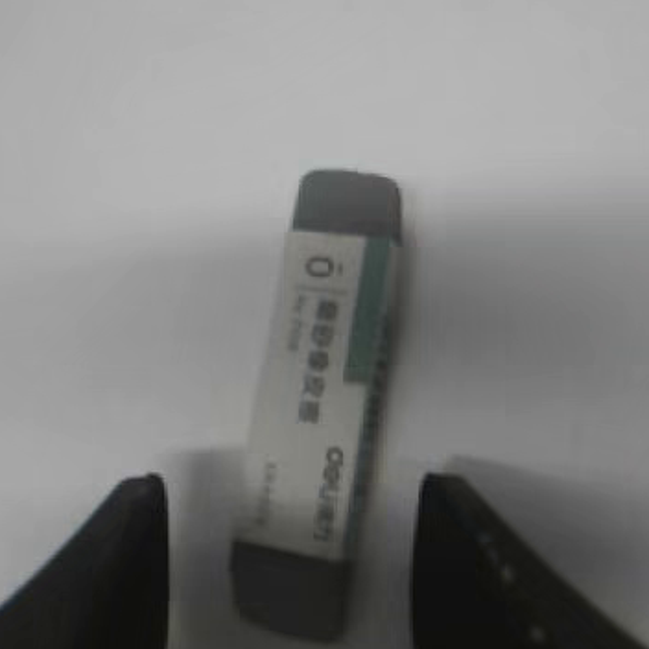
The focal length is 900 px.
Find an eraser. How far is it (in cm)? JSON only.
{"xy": [316, 410], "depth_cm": 12.3}
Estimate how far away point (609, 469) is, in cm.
11.9
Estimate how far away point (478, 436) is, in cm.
12.5
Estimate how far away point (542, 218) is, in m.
0.128
